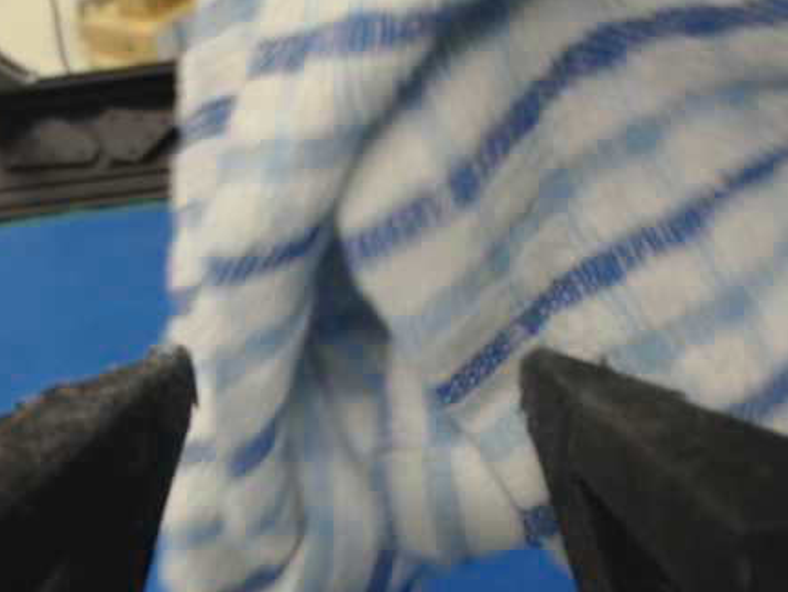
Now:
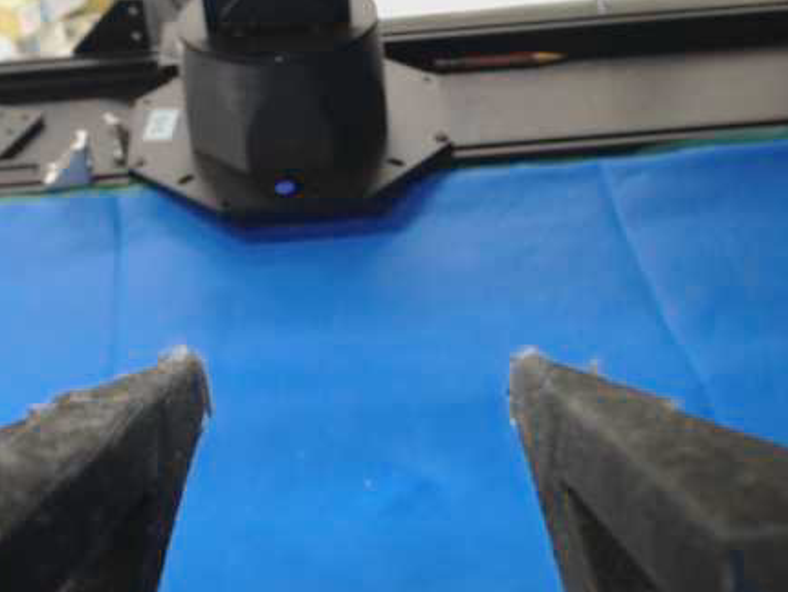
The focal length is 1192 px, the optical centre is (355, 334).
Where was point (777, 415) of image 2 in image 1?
out of view
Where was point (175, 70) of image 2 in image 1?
hidden
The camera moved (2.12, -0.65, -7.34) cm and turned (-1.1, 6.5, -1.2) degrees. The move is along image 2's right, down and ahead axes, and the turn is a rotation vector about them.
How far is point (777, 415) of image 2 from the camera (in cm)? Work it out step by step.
In image 1: out of view, so can't triangulate
Depth ≈ 54.6 cm
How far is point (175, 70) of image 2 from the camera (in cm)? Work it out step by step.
In image 1: hidden, so can't triangulate
Depth ≈ 82.5 cm
